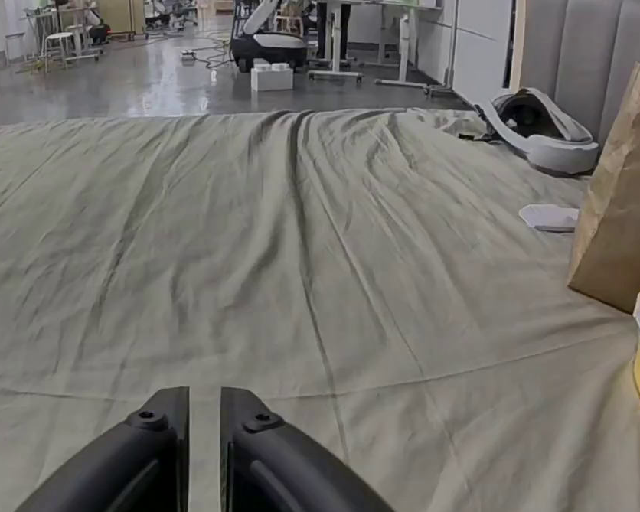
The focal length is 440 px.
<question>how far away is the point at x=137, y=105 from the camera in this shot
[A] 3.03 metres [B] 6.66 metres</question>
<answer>[A]</answer>
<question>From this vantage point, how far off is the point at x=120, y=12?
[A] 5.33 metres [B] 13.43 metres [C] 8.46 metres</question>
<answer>[A]</answer>
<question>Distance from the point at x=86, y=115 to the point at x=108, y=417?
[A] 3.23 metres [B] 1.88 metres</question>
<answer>[A]</answer>
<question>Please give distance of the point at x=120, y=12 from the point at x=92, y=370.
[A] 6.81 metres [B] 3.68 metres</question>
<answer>[A]</answer>
